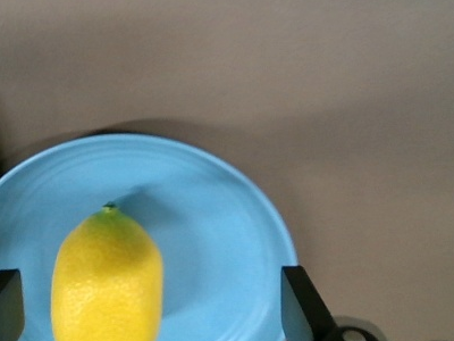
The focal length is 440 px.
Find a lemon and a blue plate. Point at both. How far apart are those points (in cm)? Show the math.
Lemon: at (107, 273), depth ≈ 21.4 cm
Blue plate: at (218, 231), depth ≈ 26.0 cm
Offset in the image plane ≈ 5.9 cm
Depth offset = 26.0 - 21.4 = 4.6 cm
Straight-line distance = sqrt(offset in the image plane^2 + depth offset^2) = sqrt(5.9^2 + 4.6^2) = 7.5 cm
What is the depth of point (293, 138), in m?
0.257
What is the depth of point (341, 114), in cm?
25.4
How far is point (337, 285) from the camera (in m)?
0.287
